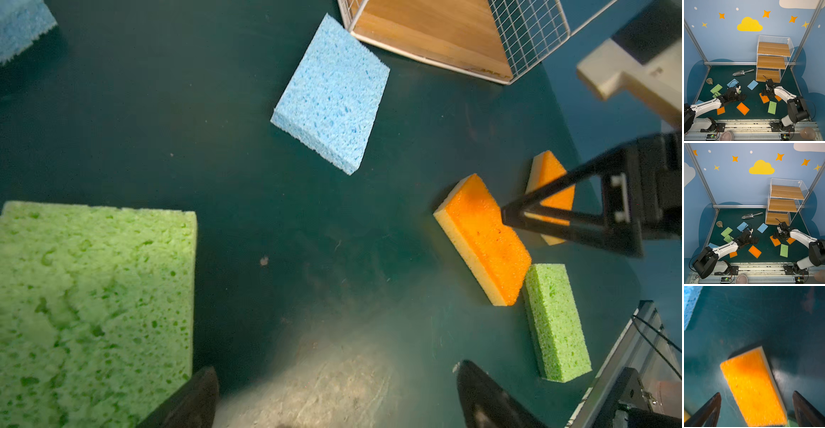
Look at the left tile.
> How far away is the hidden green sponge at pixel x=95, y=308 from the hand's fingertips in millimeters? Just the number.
104
